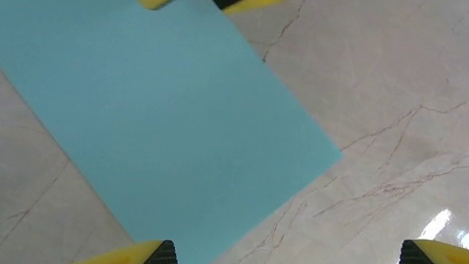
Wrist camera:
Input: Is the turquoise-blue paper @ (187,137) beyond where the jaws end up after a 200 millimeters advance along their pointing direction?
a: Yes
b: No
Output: b
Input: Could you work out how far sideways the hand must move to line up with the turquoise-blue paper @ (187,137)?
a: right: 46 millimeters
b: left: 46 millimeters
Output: b
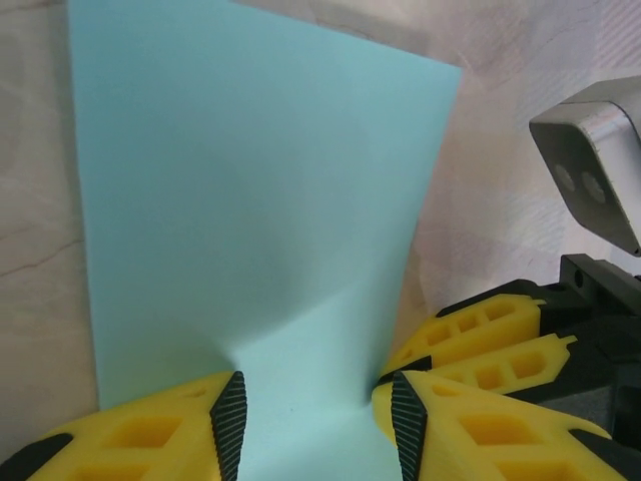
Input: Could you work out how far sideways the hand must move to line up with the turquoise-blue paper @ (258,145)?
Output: left: 12 millimeters
